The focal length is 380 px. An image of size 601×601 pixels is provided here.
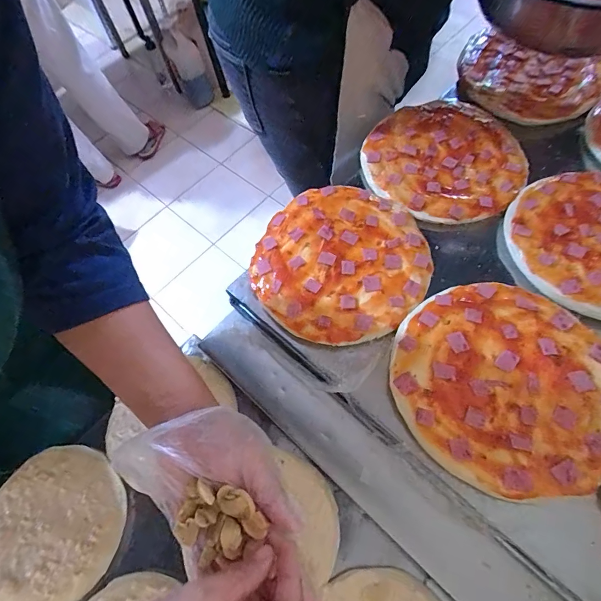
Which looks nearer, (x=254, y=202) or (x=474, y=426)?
(x=474, y=426)

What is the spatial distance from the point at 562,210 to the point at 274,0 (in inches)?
16.41

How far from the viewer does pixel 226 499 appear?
0.895ft

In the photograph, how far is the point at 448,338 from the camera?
14.93 inches

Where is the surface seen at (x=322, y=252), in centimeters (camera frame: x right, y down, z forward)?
(2.5, -5.4, 43.7)

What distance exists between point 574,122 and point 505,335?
392 mm

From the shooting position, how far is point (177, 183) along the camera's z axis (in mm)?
1678

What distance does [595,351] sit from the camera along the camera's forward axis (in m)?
0.365

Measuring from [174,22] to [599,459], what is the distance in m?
1.972

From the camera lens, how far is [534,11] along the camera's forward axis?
1.350 ft

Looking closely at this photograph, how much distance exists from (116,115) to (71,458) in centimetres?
164.2

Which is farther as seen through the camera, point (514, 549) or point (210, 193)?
point (210, 193)

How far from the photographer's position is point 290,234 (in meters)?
0.449

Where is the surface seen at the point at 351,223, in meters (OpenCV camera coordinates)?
(0.062, -0.093, 0.460)

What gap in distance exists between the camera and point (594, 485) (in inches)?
12.39

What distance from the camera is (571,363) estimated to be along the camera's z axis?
14.31 inches

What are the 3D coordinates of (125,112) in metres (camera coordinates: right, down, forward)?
(-0.756, -0.813, 1.650)

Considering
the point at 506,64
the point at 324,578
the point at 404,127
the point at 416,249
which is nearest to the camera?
the point at 324,578

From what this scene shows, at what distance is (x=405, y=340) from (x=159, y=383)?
233 millimetres

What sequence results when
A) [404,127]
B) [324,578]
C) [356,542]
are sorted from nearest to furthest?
[324,578] < [356,542] < [404,127]

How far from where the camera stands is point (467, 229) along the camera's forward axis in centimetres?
47.2

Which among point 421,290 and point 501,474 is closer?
point 501,474

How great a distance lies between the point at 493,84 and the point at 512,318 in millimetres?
400
